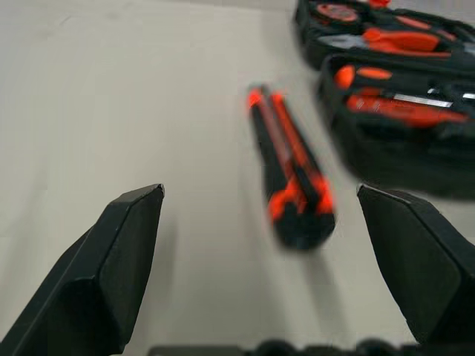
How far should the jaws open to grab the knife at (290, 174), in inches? Approximately 1.3 inches
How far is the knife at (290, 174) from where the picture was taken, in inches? Approximately 6.8 inches
